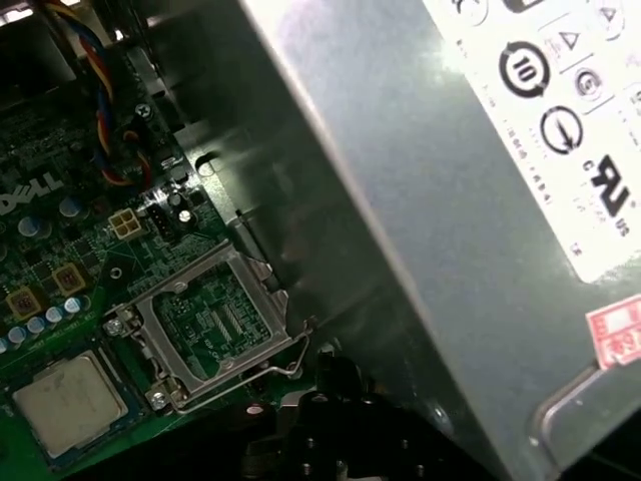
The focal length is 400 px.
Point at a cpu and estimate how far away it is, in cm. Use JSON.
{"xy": [65, 396], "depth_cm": 15.5}
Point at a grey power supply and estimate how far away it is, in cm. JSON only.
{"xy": [451, 200], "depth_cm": 4.3}
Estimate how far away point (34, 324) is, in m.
0.153
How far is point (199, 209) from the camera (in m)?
0.175
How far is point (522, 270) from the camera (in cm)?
4.4
